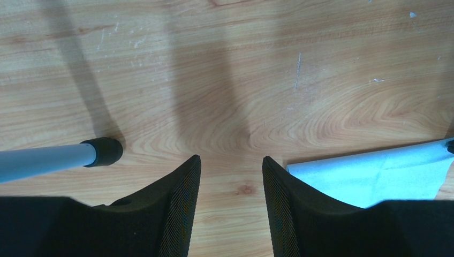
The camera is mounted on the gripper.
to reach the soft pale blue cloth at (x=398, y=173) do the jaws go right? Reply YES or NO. YES
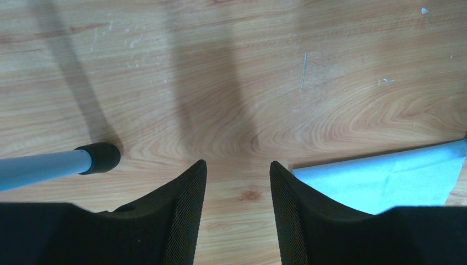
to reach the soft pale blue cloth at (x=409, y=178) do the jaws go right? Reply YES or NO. YES
